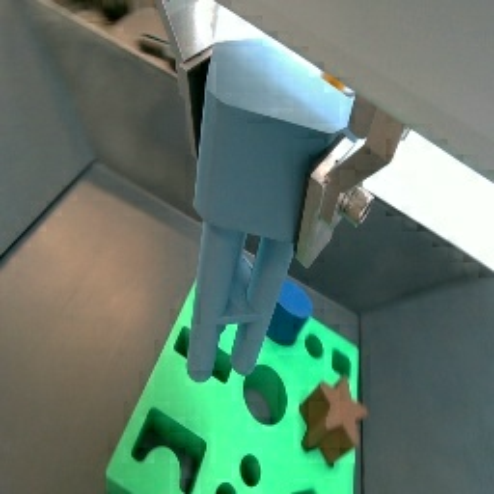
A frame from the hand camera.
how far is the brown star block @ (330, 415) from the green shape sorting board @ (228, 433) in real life approximately 103 millimetres
